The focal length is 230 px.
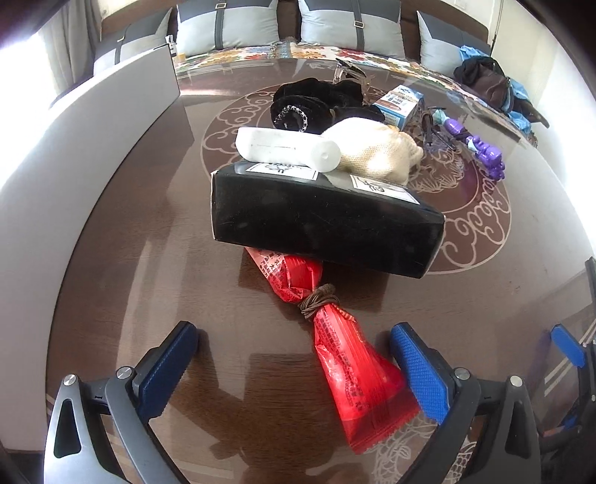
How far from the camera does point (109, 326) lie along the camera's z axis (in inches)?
4.33

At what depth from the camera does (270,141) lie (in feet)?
0.326

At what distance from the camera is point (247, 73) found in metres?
0.305

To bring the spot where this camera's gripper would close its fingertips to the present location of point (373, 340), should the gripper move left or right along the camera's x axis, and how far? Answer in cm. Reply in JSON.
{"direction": "right", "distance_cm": 4.4}

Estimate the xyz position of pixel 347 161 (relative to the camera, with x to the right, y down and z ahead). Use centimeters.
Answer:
(3.5, -6.1, 13.3)

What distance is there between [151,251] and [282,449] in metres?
0.145

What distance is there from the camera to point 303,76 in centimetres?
29.1

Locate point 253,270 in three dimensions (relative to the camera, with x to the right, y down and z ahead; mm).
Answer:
(-22, 7, 131)

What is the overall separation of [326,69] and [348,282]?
16.70 inches

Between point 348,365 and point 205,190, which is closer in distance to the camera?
point 348,365

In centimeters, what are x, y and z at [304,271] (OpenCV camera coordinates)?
(0.5, 0.6, 10.1)

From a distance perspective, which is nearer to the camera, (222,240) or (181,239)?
(222,240)

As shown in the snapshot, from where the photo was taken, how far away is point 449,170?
7.25 inches

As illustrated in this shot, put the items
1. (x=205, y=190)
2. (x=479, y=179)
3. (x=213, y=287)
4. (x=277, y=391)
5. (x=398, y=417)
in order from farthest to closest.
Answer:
(x=479, y=179) → (x=205, y=190) → (x=213, y=287) → (x=277, y=391) → (x=398, y=417)

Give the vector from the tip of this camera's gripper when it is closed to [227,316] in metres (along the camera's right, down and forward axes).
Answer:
(-0.034, -0.003, -0.013)

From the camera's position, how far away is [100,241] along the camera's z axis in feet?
0.459

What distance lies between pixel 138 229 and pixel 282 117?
141mm

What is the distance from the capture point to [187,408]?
92mm

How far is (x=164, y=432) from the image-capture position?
3.31 inches

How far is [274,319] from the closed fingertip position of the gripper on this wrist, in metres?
0.016

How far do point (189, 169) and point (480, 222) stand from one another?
0.867ft

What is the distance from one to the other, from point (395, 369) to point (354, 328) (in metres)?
0.028

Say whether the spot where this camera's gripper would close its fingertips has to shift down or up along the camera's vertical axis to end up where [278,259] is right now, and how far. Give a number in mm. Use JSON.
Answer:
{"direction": "up", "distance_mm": 34}

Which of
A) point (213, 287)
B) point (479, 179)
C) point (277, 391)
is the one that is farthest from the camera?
point (479, 179)

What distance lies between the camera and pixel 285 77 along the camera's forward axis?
0.944 feet

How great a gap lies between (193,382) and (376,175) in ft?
0.522
